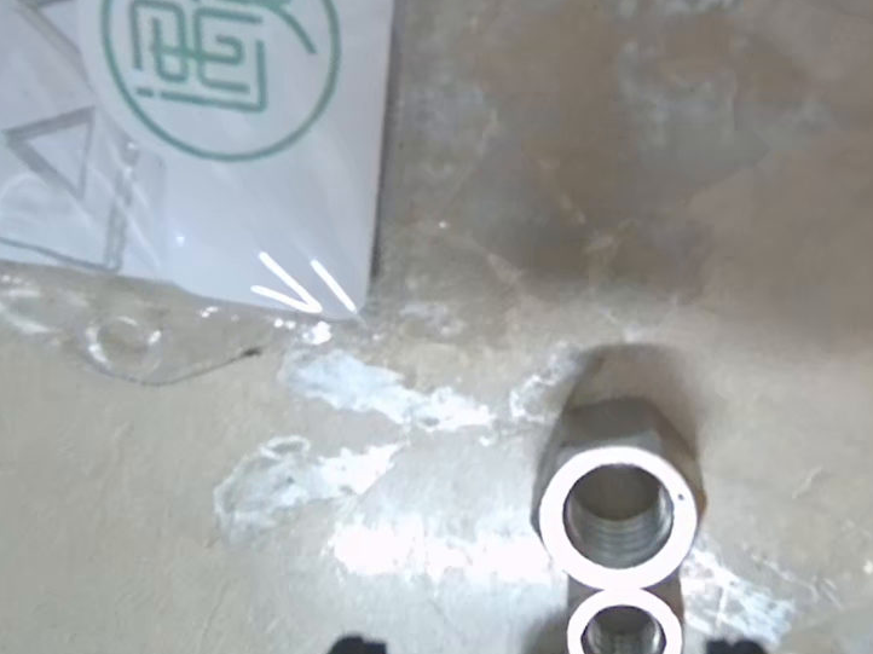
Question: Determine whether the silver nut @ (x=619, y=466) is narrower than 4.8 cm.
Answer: Yes

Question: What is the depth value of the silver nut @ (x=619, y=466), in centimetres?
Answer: 13.3 cm

